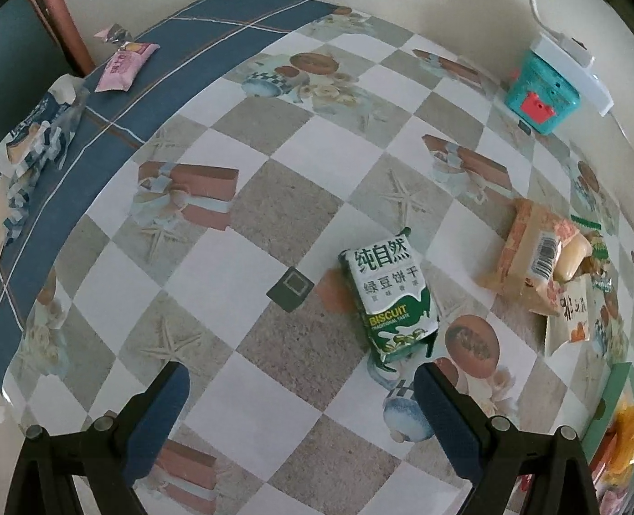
[INFO] point (526, 254) camera range: 15 centimetres
[INFO] point (386, 350) camera range: 14 centimetres
[INFO] point (443, 426) camera range: 8 centimetres
[INFO] point (481, 392) camera range: 16 centimetres
[INFO] point (413, 297) camera range: 15 centimetres
[INFO] point (139, 347) camera range: 15 centimetres
[INFO] point (299, 186) distance from viewpoint: 20 centimetres
[INFO] point (443, 426) to point (386, 350) dist: 6 centimetres
